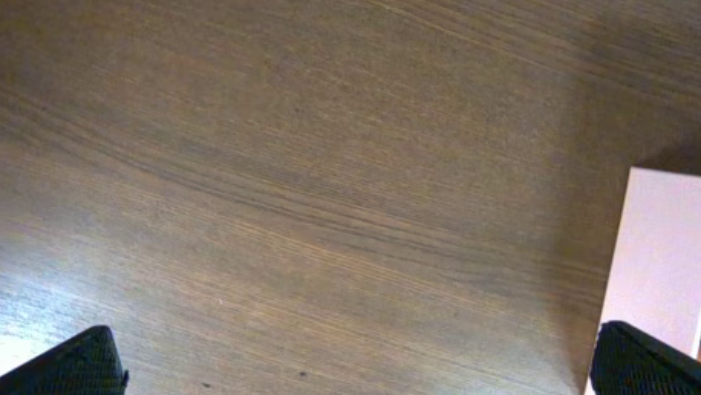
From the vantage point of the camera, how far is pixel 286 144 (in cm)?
36.5

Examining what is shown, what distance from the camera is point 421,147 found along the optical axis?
0.363 meters

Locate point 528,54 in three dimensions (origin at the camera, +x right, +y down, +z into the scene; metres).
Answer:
(0.130, -0.104, 0.353)

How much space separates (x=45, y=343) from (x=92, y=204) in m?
0.116

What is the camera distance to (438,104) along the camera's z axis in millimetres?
359

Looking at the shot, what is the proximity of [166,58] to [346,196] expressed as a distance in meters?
0.165

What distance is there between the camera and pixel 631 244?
13.66 inches

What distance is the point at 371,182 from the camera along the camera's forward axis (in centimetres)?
36.7

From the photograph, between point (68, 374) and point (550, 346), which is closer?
point (68, 374)

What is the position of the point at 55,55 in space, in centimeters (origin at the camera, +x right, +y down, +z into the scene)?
(-21.5, -10.3, 36.1)

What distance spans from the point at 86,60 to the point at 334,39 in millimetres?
182

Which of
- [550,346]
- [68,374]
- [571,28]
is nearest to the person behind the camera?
[68,374]

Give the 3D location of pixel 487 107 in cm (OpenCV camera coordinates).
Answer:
(10.0, -6.6, 35.8)

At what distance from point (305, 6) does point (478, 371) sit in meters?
0.302

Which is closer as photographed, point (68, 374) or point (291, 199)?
point (68, 374)

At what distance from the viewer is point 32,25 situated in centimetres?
35.9

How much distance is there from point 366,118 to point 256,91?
0.083 meters

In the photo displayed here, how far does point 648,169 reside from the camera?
0.340m

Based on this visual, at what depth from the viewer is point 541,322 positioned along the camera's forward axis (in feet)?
1.238

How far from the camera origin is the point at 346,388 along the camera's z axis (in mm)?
388

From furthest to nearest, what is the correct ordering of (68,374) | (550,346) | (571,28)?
(550,346) → (571,28) → (68,374)

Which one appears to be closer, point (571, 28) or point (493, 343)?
point (571, 28)

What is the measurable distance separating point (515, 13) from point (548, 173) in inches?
4.71
